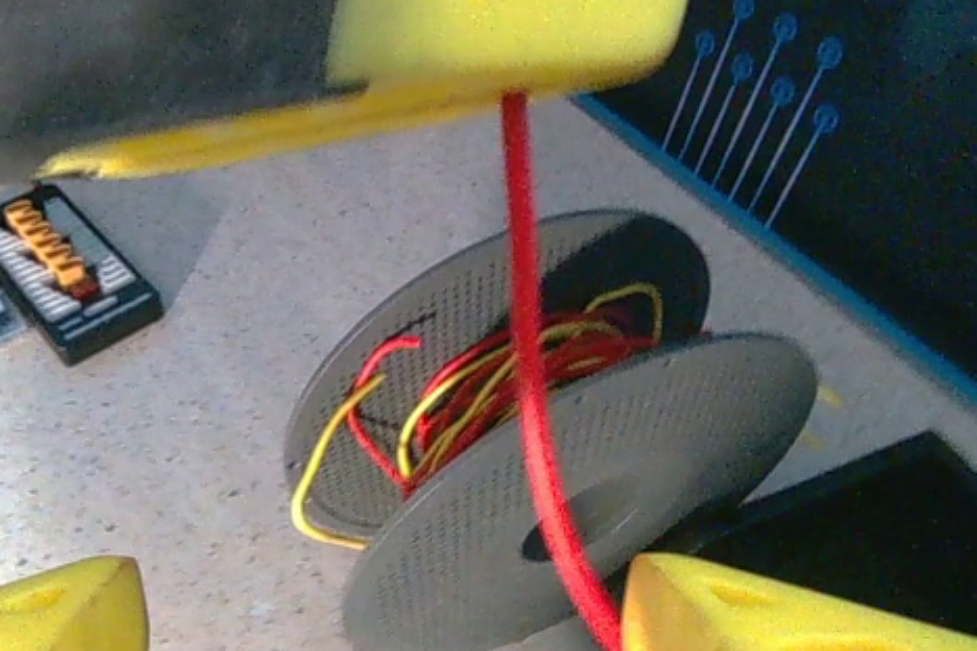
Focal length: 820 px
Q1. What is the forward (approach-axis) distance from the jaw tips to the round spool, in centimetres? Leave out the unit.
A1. 16.6

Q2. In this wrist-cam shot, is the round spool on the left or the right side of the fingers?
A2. right

